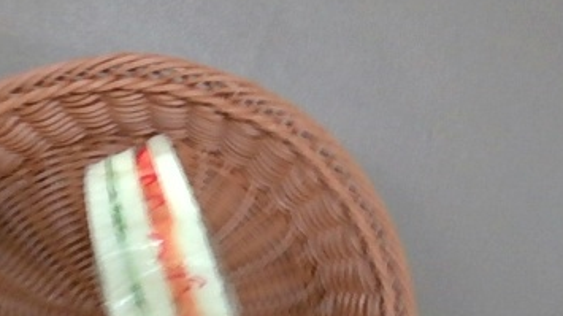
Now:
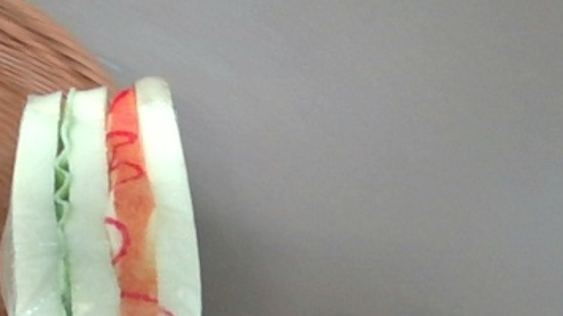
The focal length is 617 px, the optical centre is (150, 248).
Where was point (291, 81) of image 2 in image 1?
[495, 154]
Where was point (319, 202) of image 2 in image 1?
[520, 267]
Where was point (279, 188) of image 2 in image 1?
[482, 255]
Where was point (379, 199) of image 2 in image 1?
out of view
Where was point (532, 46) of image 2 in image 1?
out of view
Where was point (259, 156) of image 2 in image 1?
[463, 225]
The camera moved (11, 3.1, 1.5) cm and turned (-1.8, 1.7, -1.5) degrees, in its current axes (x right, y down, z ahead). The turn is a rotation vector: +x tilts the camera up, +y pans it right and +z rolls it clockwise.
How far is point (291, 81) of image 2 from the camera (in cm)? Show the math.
Same point in image 1: (495, 154)
Lens distortion: small
Corrected for the turn = (495, 154) rotated by (1.8, -1.7, 1.5) degrees = (476, 144)
Parallax in x = 476 − 291 = 185 px
Pixels from centre = 476 − 150 = 326 px
Depth = (focal length × move right − pixels from centre × move ahead) ÷ parallax = (617 × 11 − 326 × 1.5) ÷ 185 = (6787 − 489) ÷ 185 = 6298 ÷ 185 = 34.0 cm
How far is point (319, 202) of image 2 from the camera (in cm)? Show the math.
Same point in image 1: (520, 267)
Lens distortion: small
Corrected for the turn = (520, 267) rotated by (1.8, -1.7, 1.5) degrees = (495, 257)
Parallax in x = 495 − 319 = 176 px
Pixels from centre = 495 − 150 = 345 px
Depth = (focal length × move right − pixels from centre × move ahead) ÷ parallax = (617 × 11 − 345 × 1.5) ÷ 176 = (6787 − 517.5) ÷ 176 = 6269.5 ÷ 176 = 35.6 cm
